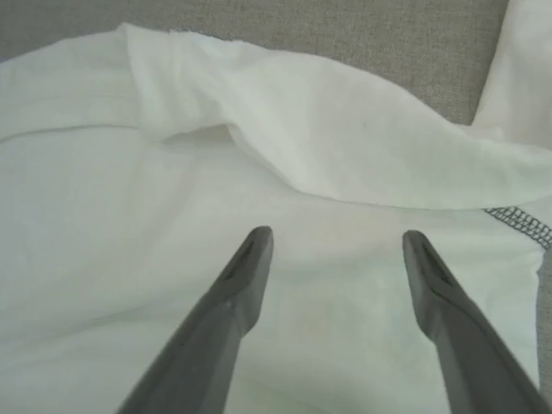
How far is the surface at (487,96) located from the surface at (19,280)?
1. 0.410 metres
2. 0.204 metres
2
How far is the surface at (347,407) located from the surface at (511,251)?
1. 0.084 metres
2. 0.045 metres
1
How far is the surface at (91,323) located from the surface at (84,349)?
0.011 metres.
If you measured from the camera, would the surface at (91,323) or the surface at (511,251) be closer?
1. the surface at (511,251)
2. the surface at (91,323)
1
